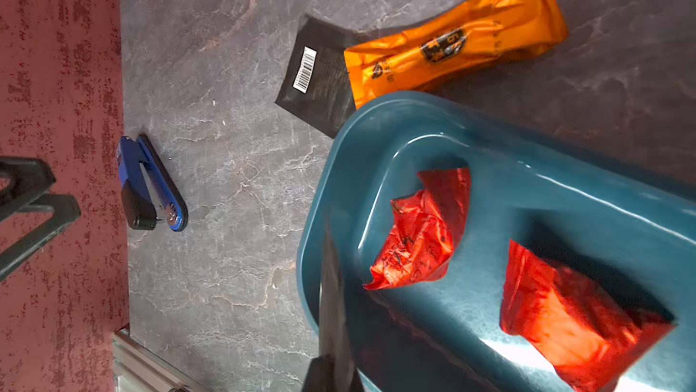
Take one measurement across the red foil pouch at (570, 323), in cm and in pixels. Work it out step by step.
Physical size ~ 4.8 cm
Opposite edges: (551, 362), (593, 281)
Size in pixels = sqrt((593 - 551)**2 + (362 - 281)**2) = 91 px
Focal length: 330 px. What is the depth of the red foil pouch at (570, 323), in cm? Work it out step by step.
Distance from the camera = focal length * physical size / size in pixels = 330 * 4.8 / 91 = 17.4 cm
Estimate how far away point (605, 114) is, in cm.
18.4
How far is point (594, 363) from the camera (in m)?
0.160
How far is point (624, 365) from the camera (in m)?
0.164
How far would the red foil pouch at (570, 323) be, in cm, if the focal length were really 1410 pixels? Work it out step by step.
Distance from the camera = focal length * physical size / size in pixels = 1410 * 4.8 / 91 = 74.4 cm
